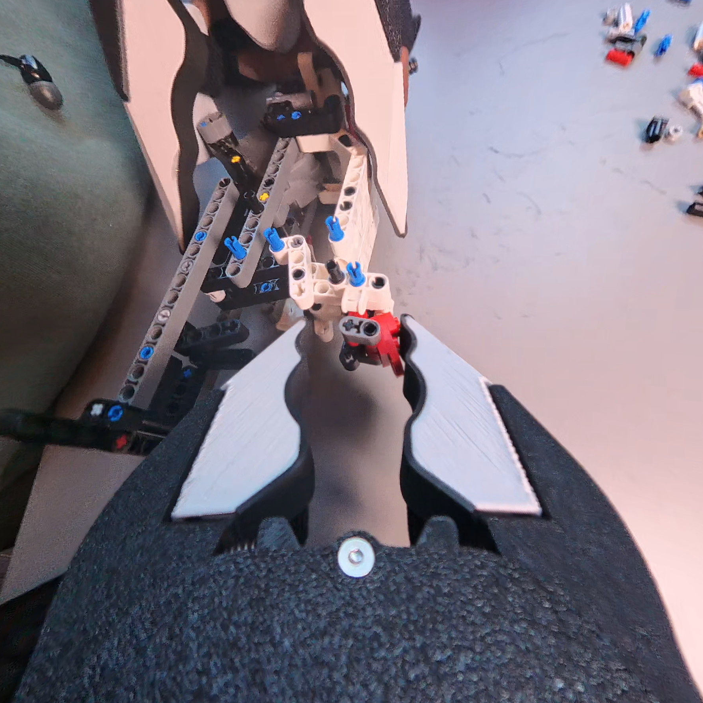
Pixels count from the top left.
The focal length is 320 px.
nearer of pixel column 201, row 200 and pixel column 641, row 419 = Pixel column 641, row 419
farther item, pixel column 209, row 165 vs pixel column 441, row 508 = Pixel column 209, row 165
measured distance pixel column 209, row 165 to pixel column 201, row 200 = 30 millimetres
pixel column 588, row 249 camera distance = 182 millimetres
farther from lens, pixel column 466, row 491 or pixel column 310, row 294 = Pixel column 310, row 294
pixel column 466, row 491 ↔ pixel column 641, row 419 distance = 150 millimetres
